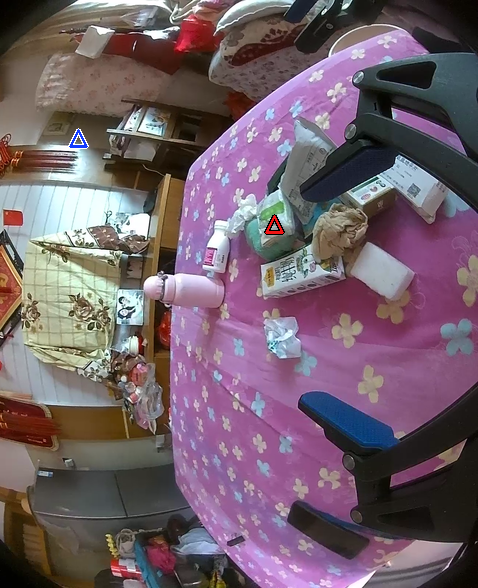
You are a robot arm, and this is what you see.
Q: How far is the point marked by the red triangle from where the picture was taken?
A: 0.269 m
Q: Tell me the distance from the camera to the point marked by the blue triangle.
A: 1.183 m
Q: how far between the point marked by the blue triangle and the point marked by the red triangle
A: 2.096 m
